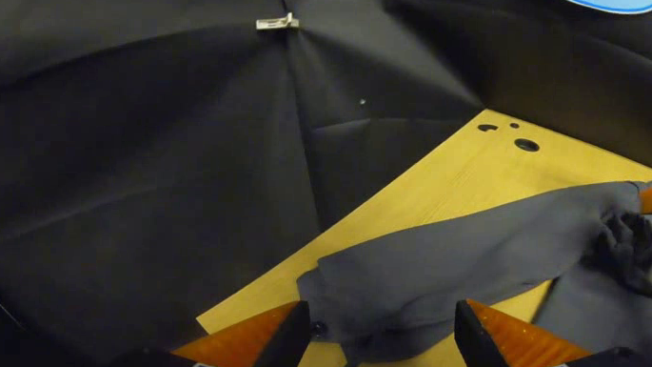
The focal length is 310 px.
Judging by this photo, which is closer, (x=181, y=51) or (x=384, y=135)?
(x=181, y=51)

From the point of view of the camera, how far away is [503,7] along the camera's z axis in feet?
1.388

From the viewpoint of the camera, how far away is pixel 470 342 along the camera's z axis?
0.359 feet

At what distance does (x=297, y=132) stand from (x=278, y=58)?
0.645 feet

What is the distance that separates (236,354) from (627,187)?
0.611m

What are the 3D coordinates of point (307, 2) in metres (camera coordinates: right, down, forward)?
(-0.060, -0.440, 0.557)

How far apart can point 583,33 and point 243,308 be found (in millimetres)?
707

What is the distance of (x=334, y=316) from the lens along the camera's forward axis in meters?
0.256

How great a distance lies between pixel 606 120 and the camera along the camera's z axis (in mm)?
422

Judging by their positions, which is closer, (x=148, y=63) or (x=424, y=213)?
(x=424, y=213)

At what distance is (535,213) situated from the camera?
33.7cm

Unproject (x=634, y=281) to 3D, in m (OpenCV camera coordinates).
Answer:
(0.336, 0.138, 0.192)

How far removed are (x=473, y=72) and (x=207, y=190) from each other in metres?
0.666

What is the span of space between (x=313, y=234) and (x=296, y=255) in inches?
19.53

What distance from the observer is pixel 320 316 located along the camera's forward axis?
0.842 ft

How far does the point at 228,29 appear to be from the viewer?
0.506 m

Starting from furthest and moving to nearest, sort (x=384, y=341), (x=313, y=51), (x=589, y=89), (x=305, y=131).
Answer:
(x=305, y=131) → (x=313, y=51) → (x=589, y=89) → (x=384, y=341)

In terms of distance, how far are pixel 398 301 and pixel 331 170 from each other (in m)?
0.538

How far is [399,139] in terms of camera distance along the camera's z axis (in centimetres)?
75.6

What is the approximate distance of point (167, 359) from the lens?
0.081 metres

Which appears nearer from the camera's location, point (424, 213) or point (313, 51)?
point (424, 213)

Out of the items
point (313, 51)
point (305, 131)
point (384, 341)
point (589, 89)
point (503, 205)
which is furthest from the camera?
point (305, 131)

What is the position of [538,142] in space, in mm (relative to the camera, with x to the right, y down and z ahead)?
(436, -95, 517)
